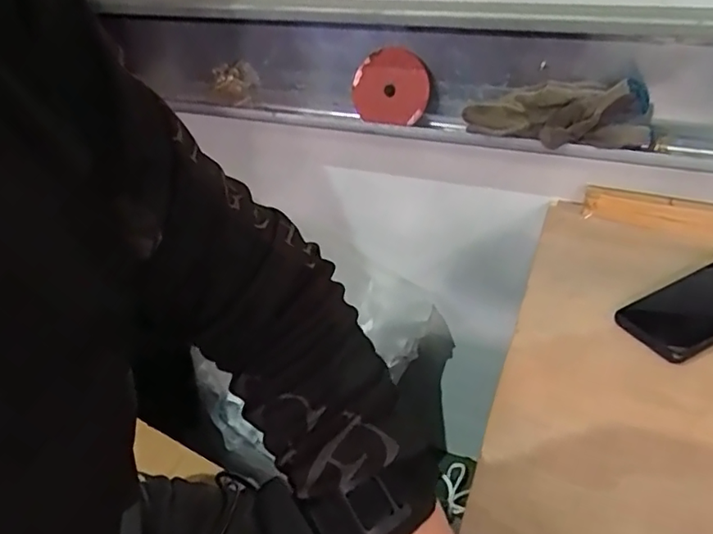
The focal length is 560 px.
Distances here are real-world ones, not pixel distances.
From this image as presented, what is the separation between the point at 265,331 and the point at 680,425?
0.351 metres

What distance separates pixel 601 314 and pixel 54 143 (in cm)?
50.3

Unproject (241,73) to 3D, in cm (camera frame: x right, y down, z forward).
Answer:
(-16.6, -27.9, 80.6)

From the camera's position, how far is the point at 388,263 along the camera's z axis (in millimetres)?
900

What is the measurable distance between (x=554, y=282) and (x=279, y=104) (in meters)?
0.473

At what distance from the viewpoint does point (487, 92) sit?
707 millimetres

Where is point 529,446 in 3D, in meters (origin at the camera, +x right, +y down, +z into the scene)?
(0.133, 0.139, 0.434)

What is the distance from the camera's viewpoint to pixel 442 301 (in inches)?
35.29

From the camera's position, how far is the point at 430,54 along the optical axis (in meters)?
0.698

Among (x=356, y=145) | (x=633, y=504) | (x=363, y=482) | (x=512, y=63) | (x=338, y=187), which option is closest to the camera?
(x=363, y=482)

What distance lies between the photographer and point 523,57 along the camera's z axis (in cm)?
65.4

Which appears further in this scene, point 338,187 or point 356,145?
point 338,187

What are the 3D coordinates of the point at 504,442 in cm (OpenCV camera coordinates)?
(11.6, 13.7, 43.8)

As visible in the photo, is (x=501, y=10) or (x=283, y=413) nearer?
(x=283, y=413)

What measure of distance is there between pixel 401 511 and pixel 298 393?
84 millimetres

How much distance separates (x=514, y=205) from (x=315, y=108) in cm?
31.1

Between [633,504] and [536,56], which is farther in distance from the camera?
[536,56]

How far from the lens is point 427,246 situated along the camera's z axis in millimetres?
867

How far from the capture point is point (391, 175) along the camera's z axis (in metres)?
0.803

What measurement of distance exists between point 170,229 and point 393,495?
0.600 ft

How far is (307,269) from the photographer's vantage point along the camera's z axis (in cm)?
32.6

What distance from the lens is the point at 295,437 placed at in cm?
32.2

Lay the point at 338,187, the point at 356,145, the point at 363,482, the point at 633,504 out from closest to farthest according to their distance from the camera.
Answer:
the point at 363,482 < the point at 633,504 < the point at 356,145 < the point at 338,187
